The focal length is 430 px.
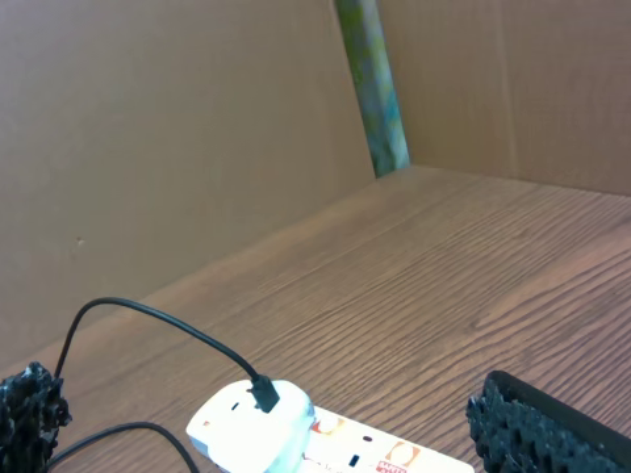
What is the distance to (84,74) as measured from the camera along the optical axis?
19.96 inches

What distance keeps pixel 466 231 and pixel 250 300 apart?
26.8 centimetres

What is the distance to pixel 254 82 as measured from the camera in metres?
0.61

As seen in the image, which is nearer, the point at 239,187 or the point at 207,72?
the point at 207,72

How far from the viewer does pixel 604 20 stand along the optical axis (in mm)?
435

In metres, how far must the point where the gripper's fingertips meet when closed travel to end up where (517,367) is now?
0.29

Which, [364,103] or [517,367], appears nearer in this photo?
[517,367]

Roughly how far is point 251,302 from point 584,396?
33.3 centimetres

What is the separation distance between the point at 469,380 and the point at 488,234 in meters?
0.22

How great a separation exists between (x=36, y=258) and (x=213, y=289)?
0.24 metres

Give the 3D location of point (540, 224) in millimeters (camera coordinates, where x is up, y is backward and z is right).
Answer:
(14, -489, 245)

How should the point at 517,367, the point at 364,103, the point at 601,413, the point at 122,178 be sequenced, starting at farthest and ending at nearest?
1. the point at 364,103
2. the point at 122,178
3. the point at 517,367
4. the point at 601,413

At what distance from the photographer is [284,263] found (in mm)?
580

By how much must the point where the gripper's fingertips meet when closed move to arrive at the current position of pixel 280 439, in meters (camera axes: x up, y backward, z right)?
(-0.088, -0.162, -0.012)

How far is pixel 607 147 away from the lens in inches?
19.17

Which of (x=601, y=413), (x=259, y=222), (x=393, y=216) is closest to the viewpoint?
(x=601, y=413)

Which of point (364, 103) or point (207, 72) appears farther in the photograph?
point (364, 103)

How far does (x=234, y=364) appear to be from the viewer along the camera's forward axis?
416mm

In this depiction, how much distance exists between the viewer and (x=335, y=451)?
270 millimetres

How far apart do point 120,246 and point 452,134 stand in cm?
51.7

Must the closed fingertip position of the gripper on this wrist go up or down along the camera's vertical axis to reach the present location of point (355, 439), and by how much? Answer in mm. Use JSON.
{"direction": "down", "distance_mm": 95}

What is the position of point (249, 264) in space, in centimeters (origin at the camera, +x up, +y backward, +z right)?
(-4.0, -60.6, -9.6)

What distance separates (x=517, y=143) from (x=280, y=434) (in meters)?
0.49

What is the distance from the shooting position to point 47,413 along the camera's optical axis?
83 millimetres

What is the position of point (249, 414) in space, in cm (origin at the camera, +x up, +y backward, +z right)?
(-11.8, -28.1, -4.5)

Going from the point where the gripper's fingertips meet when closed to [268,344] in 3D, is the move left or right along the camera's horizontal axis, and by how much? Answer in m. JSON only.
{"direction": "left", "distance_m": 0.038}

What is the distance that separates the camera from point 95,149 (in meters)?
0.53
